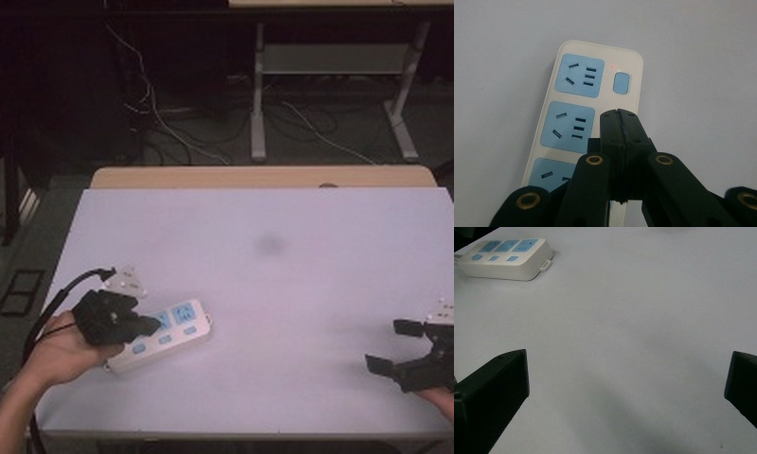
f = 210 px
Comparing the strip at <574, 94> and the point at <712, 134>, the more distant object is the point at <712, 134>.
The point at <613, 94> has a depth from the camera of 15.9 centimetres.
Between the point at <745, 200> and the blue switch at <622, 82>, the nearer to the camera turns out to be the point at <745, 200>.
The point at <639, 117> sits 18.6 centimetres from the camera.
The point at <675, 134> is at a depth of 18.3 centimetres.
